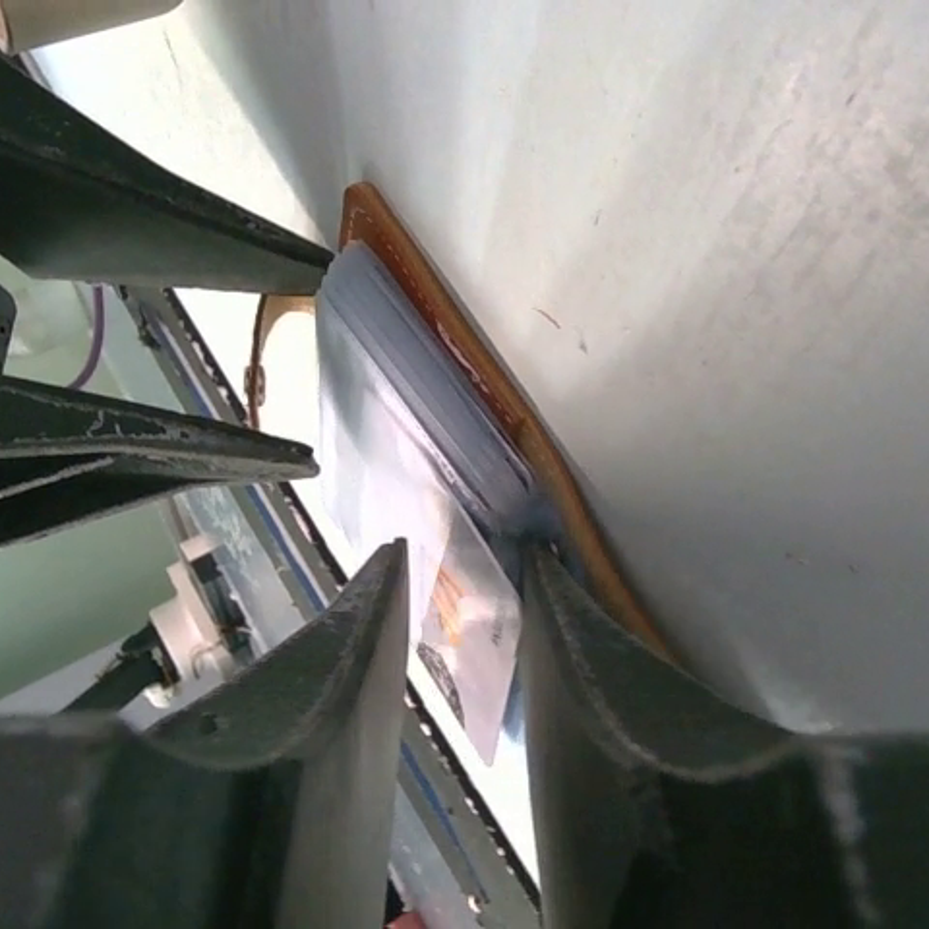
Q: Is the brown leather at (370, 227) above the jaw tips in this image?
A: yes
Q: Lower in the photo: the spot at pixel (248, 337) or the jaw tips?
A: the jaw tips
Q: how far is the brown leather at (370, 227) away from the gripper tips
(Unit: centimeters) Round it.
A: 6 centimeters
